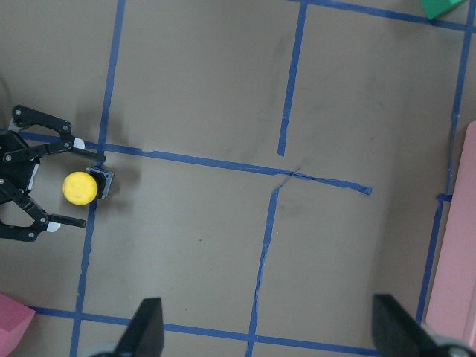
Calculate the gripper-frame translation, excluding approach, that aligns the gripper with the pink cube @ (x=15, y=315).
30.5 cm to the left and 14.8 cm down in the gripper's own frame.
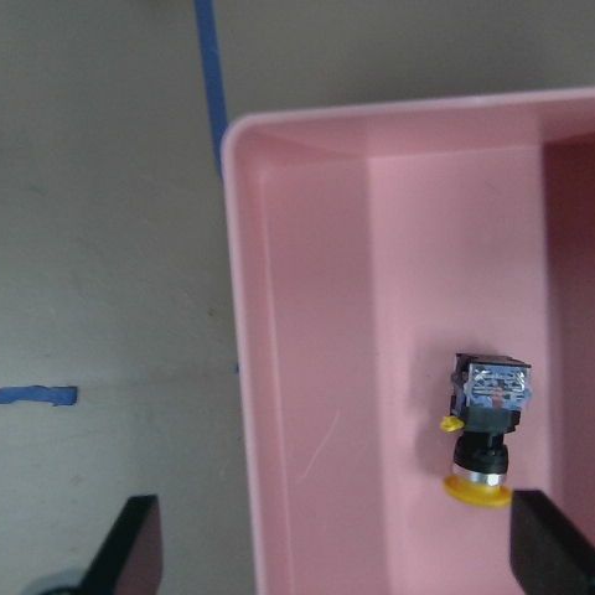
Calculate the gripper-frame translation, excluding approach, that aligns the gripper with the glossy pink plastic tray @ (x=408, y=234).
5.4 cm to the right and 7.7 cm up in the gripper's own frame.
